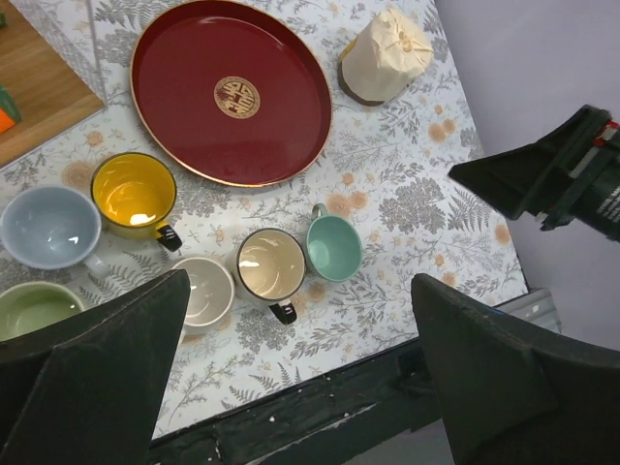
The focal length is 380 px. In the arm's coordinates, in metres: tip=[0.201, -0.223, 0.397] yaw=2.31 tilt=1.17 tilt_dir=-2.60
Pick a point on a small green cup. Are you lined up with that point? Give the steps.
Small green cup: at (33, 305)
Where the gripper would land if lowered vertically: (178, 316)
Error right in the image ≈ -0.157 m
Error up in the image ≈ 0.008 m
Image right, in the arm's axes = (cos(yaw), sin(yaw)) = (cos(2.31), sin(2.31)) = (-0.674, 0.739)
Image up, in the arm's axes = (-sin(yaw), cos(yaw)) = (-0.739, -0.674)
Move = error right · image right + error up · image up = -0.157 · (-0.674, 0.739) + 0.008 · (-0.739, -0.674) = (0.100, -0.121) m
Goal = tip + move = (0.201, -0.223) + (0.100, -0.121) = (0.301, -0.344) m
Length of the move = √(0.100² + (-0.121)²) = 0.157 m
Lined up (within 0.02 m)? 0.157 ≥ 0.02, so no
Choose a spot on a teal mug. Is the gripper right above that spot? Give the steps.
Teal mug: at (334, 251)
Where the gripper would land if lowered vertically: (178, 316)
Error right in the image ≈ 0.216 m
Error up in the image ≈ 0.101 m
Image right, in the arm's axes = (cos(yaw), sin(yaw)) = (cos(2.31), sin(2.31)) = (-0.674, 0.739)
Image up, in the arm's axes = (-sin(yaw), cos(yaw)) = (-0.739, -0.674)
Move = error right · image right + error up · image up = 0.216 · (-0.674, 0.739) + 0.101 · (-0.739, -0.674) = (-0.220, 0.092) m
Goal = tip + move = (0.201, -0.223) + (-0.220, 0.092) = (-0.019, -0.131) m
Length of the move = √((-0.220)² + 0.092²) = 0.238 m
Lined up (within 0.02 m)? 0.238 ≥ 0.02, so no
